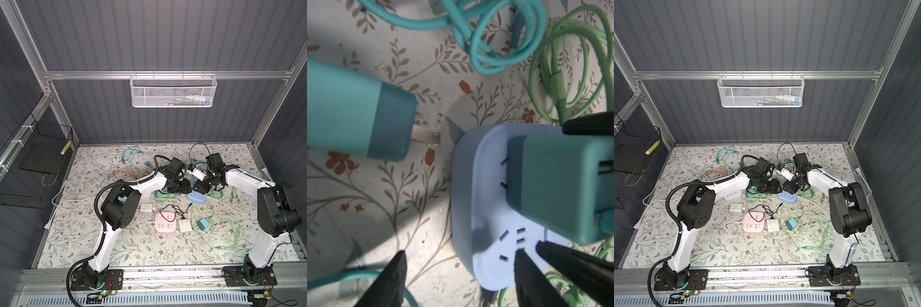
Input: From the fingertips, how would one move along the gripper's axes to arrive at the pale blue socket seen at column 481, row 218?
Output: right: 1.3 cm / up: 1.2 cm / forward: 1.6 cm
